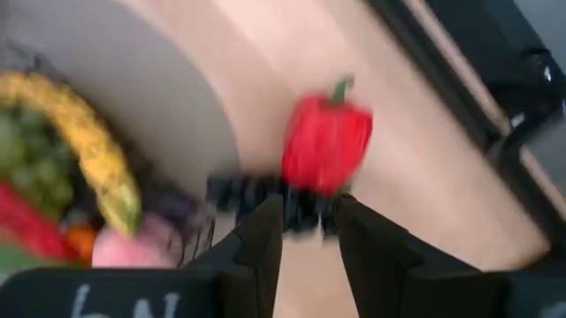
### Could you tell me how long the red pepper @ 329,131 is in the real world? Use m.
About 0.108 m.

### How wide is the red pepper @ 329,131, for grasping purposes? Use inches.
About 2.6 in.

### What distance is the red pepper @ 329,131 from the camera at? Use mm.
About 231 mm.

